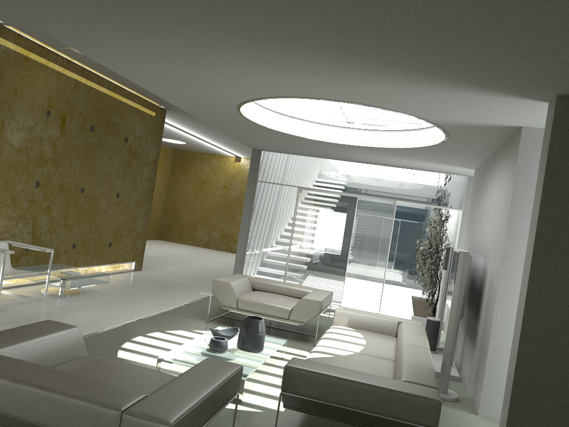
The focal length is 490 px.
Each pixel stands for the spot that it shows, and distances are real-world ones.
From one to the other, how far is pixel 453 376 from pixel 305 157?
479cm

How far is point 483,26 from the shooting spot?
8.55ft

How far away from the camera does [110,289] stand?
7.62 metres

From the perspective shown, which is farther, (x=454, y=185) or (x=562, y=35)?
(x=454, y=185)

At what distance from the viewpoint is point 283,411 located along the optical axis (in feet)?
12.9

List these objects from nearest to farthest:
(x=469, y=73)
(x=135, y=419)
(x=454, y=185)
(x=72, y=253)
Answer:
(x=135, y=419), (x=469, y=73), (x=72, y=253), (x=454, y=185)

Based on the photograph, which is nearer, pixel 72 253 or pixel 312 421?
pixel 312 421

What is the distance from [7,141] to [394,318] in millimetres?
5278

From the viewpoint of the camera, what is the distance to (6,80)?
20.1ft

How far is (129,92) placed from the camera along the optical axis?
8697 millimetres

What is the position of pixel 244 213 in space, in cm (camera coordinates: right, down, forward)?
(-76, 1, 933)

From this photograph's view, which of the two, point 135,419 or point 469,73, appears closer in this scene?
point 135,419

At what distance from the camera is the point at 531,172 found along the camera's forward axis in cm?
451

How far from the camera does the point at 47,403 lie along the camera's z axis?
7.54ft

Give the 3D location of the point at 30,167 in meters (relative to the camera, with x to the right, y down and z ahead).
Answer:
(-3.46, -0.63, 6.71)

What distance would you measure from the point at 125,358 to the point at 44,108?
4.01m

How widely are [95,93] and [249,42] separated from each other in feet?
17.1

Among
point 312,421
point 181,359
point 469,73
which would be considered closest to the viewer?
point 469,73

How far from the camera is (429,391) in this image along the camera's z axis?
317cm

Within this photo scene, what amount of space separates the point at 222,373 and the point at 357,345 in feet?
6.98

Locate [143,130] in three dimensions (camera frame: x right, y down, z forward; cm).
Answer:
(-267, -156, 934)

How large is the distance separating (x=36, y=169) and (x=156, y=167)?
3310 millimetres

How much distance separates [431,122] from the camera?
4934 millimetres
